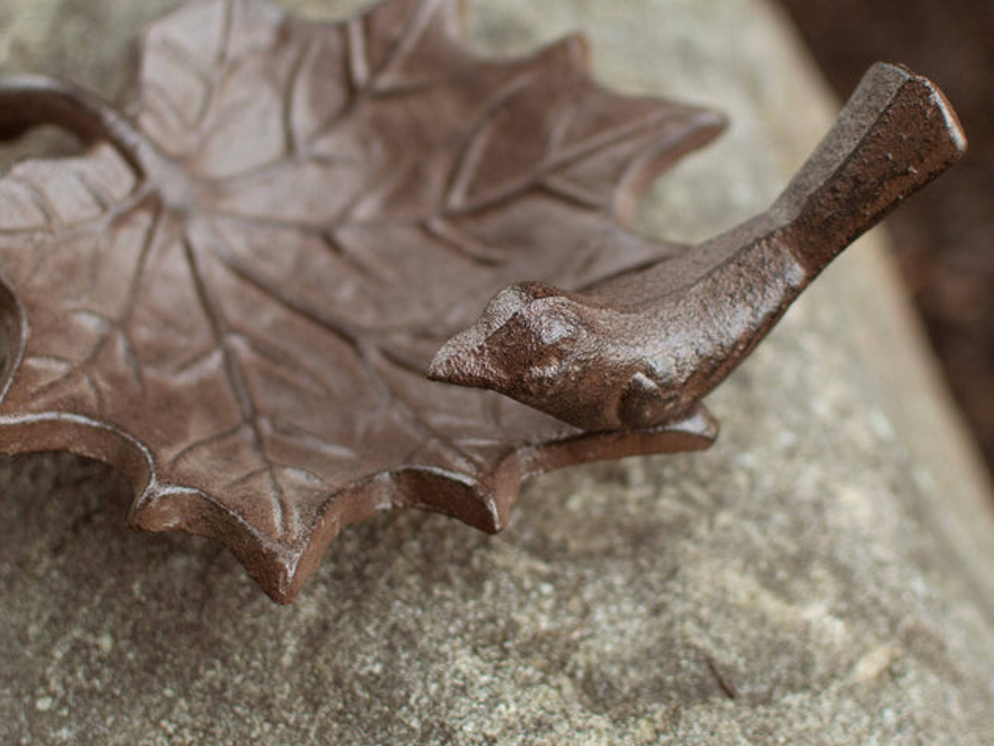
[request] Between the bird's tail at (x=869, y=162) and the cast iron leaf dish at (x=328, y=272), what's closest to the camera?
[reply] The bird's tail
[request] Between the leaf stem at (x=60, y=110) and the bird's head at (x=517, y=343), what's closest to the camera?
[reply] The bird's head
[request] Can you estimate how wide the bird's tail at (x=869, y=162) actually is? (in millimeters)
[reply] 17 millimeters
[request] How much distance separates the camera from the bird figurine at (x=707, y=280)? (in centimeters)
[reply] 33.1 centimeters
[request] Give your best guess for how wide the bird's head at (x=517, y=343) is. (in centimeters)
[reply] 1.9 centimeters
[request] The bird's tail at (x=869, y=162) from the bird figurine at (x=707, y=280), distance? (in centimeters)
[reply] 3.4 centimeters
